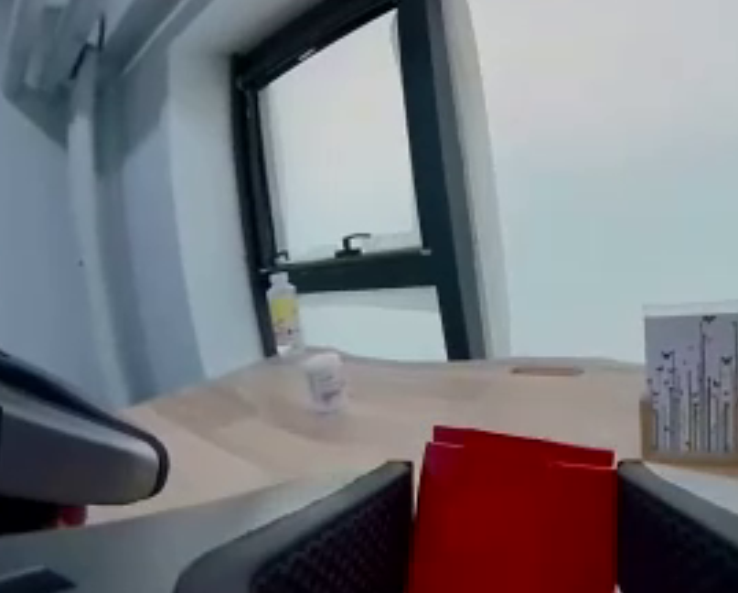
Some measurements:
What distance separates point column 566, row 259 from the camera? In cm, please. ~88.3 cm
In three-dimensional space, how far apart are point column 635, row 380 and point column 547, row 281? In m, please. ~0.493 m
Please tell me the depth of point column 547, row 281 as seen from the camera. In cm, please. ~93.1 cm
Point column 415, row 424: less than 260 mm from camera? no
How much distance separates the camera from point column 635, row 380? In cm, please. ~46.9 cm
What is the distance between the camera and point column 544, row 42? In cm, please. ~80.4 cm
